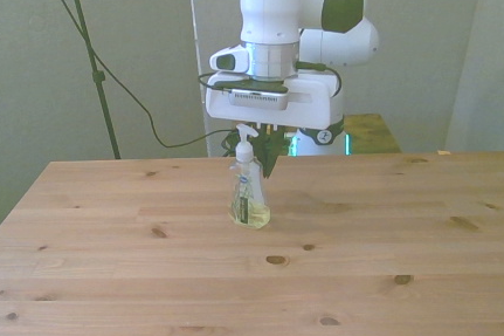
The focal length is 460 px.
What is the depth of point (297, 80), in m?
0.667
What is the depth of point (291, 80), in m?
0.670
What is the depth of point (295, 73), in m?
0.675
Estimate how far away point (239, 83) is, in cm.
69.6
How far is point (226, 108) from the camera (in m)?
0.721
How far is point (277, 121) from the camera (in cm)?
70.5
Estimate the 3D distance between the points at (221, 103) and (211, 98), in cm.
1.8
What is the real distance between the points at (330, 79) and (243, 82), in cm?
12.8
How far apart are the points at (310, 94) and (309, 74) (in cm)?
2.9
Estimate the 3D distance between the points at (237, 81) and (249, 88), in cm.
2.1
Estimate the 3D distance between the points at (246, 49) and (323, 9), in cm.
13.2
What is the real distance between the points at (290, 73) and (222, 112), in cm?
12.9
